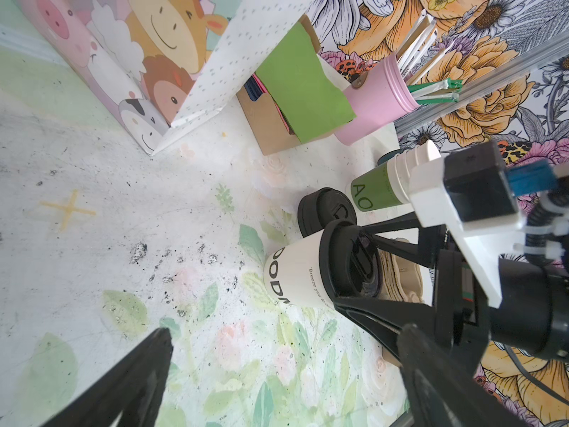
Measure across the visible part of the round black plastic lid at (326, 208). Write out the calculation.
Real size: about 9.0 cm
Edge pixels: (297, 216), (351, 202)
Size in the image = sqrt((351 - 297)^2 + (216 - 202)^2) = 56 px
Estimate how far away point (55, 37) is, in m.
0.200
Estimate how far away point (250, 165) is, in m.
0.334
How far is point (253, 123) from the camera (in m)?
0.347
